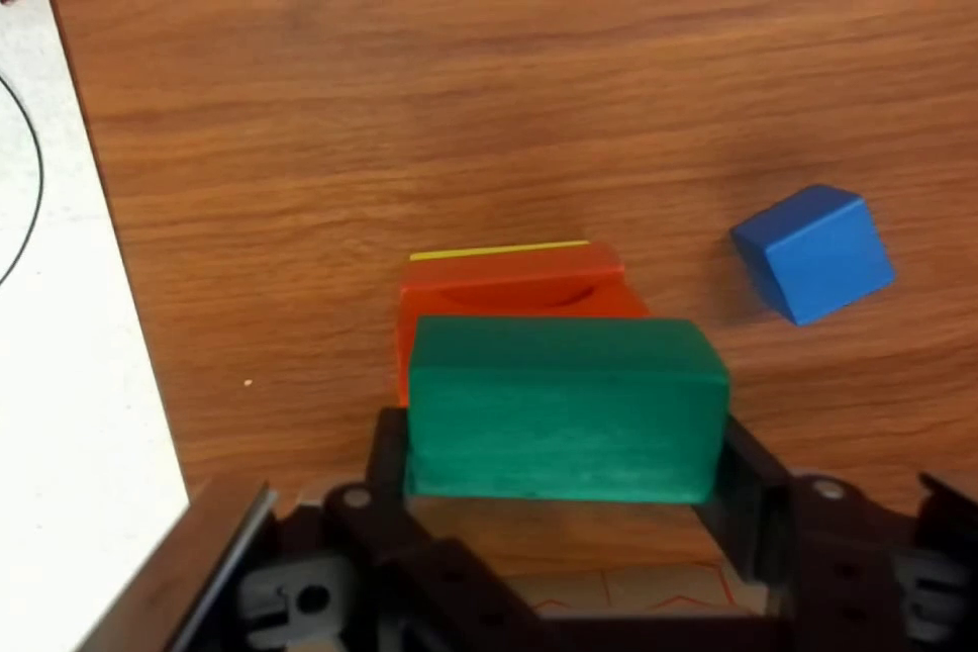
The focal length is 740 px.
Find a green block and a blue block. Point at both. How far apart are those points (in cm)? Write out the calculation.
Green block: pixel (567, 407), depth ≈ 14.2 cm
Blue block: pixel (809, 246), depth ≈ 22.0 cm
Offset across the image ≈ 9.7 cm
Depth offset = 22.0 − 14.2 = 7.8 cm
Straight-line distance = √(offset across the image² + depth offset²) = √(9.7² + 7.8²) = 12.4 cm
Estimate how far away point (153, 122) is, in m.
0.245
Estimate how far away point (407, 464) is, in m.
0.144
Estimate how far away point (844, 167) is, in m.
0.239
